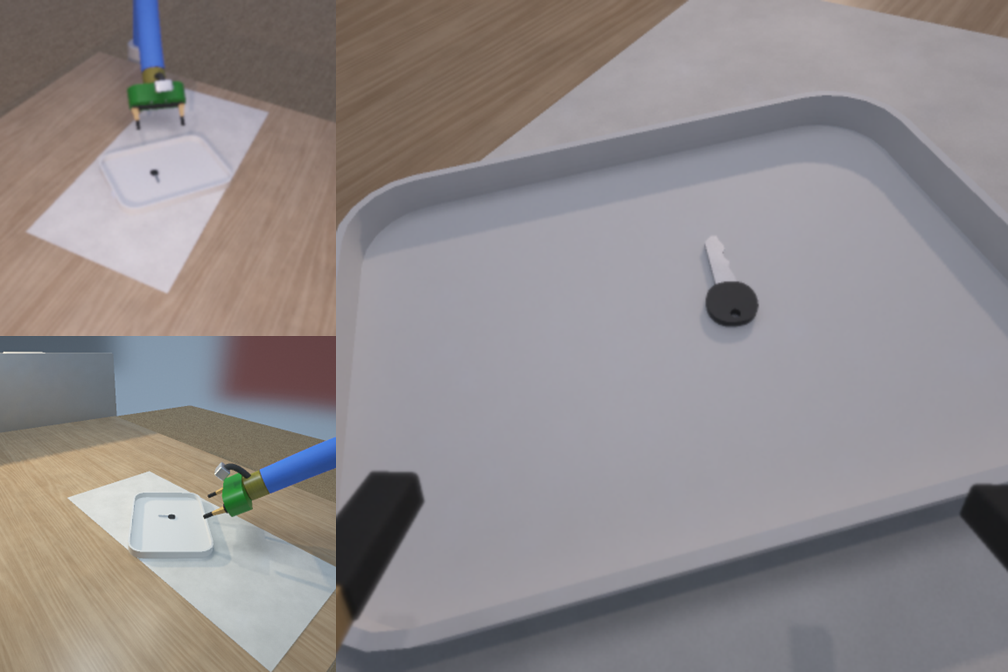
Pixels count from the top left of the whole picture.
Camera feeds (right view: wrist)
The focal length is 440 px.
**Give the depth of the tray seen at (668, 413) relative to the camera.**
I'd say 0.156 m.

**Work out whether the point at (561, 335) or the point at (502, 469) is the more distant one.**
The point at (561, 335) is the farther one.

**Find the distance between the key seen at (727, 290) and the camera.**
Close to 0.182 m.

